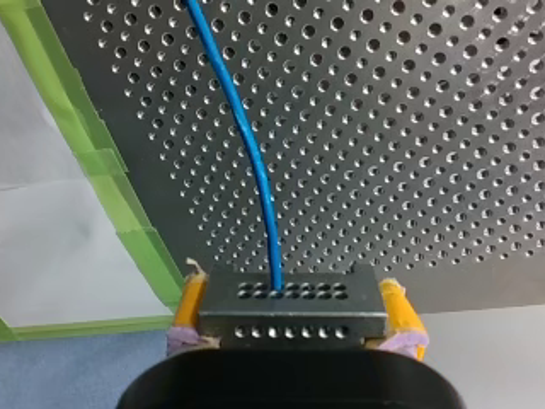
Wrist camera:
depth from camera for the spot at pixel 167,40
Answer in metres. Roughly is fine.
Roughly 0.38 m
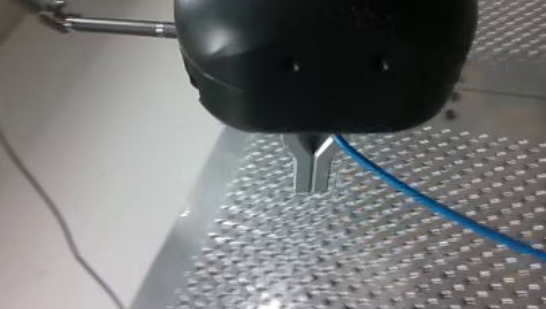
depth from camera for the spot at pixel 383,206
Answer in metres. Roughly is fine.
Roughly 0.44 m
